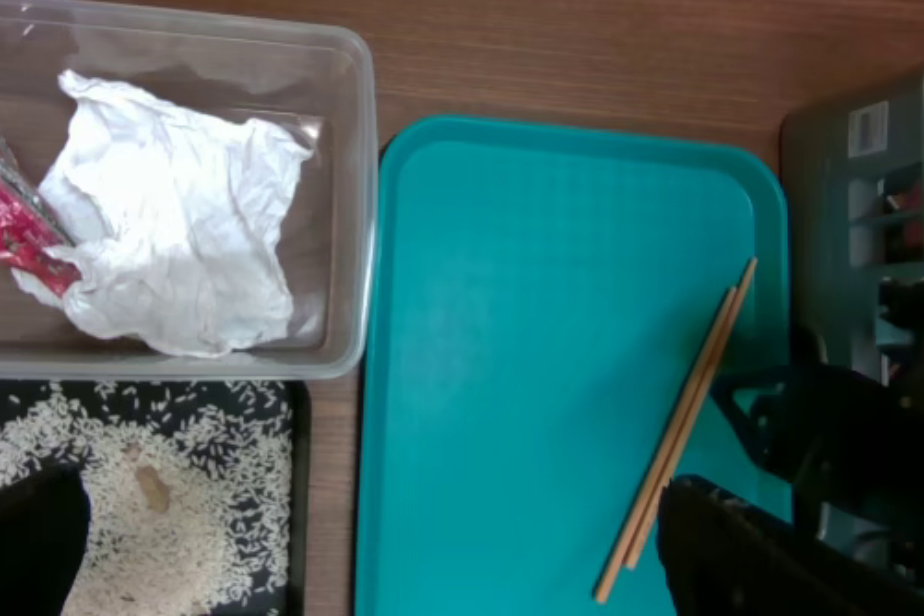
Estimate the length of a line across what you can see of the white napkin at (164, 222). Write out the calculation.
True size ≈ 14.6 cm
Edges: (41, 193), (273, 248)
Apparent size = √((273 − 41)² + (248 − 193)²) = 238 px
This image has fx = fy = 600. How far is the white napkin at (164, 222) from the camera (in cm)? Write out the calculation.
Depth = focal length × true size / apparent size = 600 × 14.6 / 238 = 36.8 cm
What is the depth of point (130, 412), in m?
0.372
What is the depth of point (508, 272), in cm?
42.0
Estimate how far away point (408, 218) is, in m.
0.414
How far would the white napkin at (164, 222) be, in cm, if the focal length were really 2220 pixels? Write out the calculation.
Depth = focal length × true size / apparent size = 2220 × 14.6 / 238 = 136.2 cm
